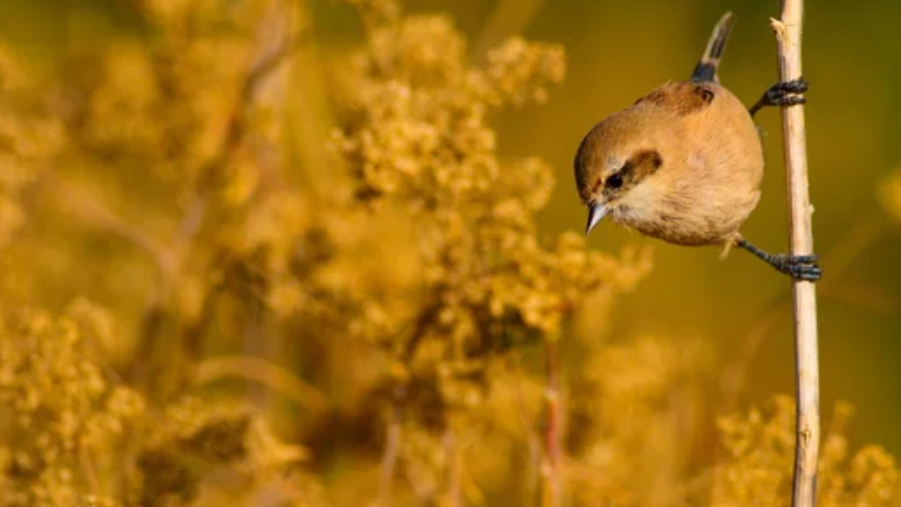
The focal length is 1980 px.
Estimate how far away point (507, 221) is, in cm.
48.5
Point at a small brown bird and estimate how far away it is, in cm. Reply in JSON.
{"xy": [688, 164], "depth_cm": 52.2}
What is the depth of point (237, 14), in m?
0.621
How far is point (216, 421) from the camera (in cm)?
51.2
